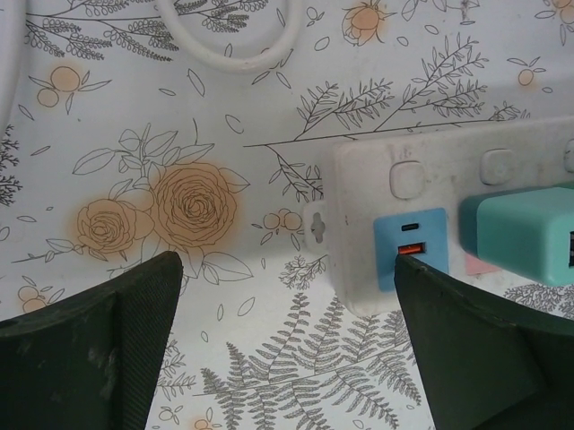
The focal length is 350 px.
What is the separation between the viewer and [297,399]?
0.194 m

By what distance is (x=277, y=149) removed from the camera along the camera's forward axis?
0.169 meters

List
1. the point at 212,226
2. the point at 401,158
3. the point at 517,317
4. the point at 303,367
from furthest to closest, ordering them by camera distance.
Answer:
1. the point at 303,367
2. the point at 212,226
3. the point at 401,158
4. the point at 517,317

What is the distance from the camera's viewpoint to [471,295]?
0.314 ft

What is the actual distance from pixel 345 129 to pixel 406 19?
6.0cm

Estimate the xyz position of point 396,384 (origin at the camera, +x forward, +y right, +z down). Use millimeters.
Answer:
(201, 65, 98)

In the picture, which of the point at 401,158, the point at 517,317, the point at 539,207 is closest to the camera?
the point at 517,317

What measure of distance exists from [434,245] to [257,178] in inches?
3.41

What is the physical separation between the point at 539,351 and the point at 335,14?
15.5cm

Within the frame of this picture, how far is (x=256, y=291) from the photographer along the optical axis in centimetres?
18.0

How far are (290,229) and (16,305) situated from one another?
13.5cm

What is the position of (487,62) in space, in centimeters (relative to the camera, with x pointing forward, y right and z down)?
(17.6, 10.3, -7.8)

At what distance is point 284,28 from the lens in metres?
0.157

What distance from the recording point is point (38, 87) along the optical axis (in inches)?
5.93

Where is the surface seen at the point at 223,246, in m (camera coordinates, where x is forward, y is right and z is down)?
(0.174, -0.030, 0.015)

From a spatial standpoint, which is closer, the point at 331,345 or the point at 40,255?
the point at 40,255

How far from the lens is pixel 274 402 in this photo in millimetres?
192

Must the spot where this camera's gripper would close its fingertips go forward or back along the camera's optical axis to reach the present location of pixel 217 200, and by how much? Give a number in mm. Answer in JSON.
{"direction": "forward", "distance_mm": 20}

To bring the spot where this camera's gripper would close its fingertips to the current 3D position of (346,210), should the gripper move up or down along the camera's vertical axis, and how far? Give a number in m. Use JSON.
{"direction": "up", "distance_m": 0.021}

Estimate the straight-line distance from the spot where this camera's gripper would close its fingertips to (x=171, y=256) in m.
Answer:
0.047

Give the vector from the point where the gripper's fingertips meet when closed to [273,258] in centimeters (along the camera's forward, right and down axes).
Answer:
(2.9, -0.7, 0.3)

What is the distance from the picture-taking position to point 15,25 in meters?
0.142

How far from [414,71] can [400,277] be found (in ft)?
0.335

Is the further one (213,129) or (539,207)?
(213,129)

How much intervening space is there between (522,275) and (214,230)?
0.128 meters

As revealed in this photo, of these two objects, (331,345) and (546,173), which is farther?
(331,345)

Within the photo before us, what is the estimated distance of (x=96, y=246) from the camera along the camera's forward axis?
6.51 inches
